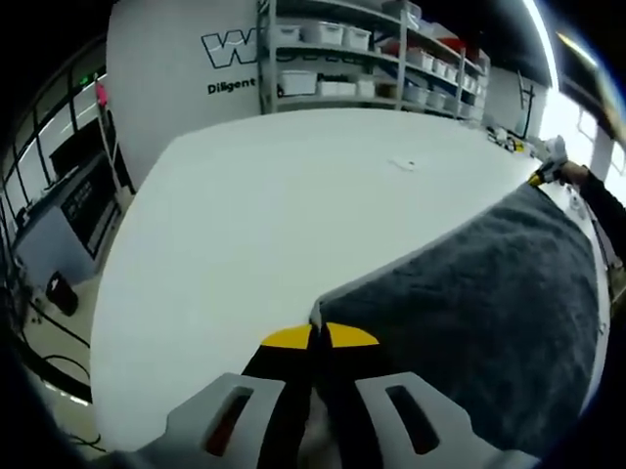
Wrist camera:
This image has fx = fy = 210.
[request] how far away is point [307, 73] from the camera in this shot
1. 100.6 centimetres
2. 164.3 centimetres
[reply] 2
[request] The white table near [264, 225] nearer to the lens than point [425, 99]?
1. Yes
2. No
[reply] 1
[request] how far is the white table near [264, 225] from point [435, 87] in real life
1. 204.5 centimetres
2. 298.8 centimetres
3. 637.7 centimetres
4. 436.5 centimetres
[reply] 4
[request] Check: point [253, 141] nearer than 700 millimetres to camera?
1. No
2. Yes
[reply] 2
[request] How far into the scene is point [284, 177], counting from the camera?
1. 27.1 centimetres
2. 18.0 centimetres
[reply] 1
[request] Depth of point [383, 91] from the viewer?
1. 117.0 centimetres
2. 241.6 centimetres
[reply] 2
